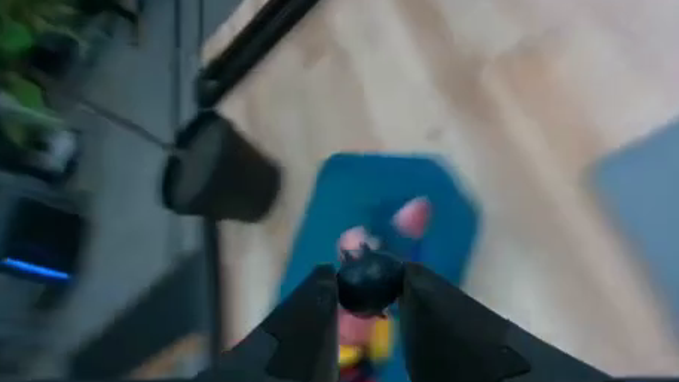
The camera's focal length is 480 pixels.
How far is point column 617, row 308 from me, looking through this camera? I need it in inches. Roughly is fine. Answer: The depth is 11 in.
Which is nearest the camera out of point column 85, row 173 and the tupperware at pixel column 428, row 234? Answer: It looks like the tupperware at pixel column 428, row 234 is nearer.
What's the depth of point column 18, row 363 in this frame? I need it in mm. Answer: Its depth is about 3210 mm.
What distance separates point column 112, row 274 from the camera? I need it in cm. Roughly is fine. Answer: It's about 288 cm away.
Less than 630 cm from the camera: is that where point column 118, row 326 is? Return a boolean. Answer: true
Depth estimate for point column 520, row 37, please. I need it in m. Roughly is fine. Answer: 0.42 m, roughly.
